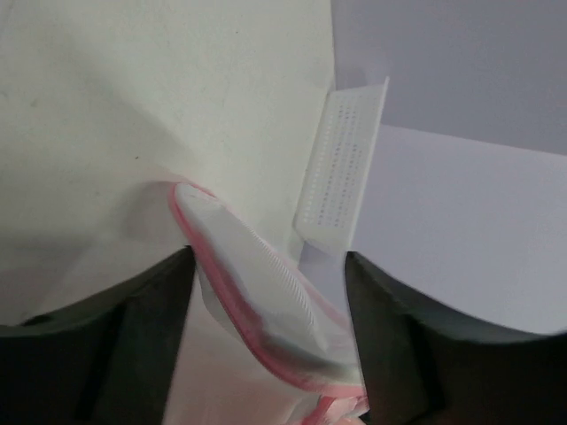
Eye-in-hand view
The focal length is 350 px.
What's the depth of point (163,322) in this frame?
Answer:
10.8 cm
what is distance of point (143,31) to the camera
Answer:
15.8 cm
Where along the depth axis is point (565,245), counting from the camera?
Answer:
74.2 cm
Tell me the distance between point (163,322) and point (481,123).
Answer:
79.2 cm
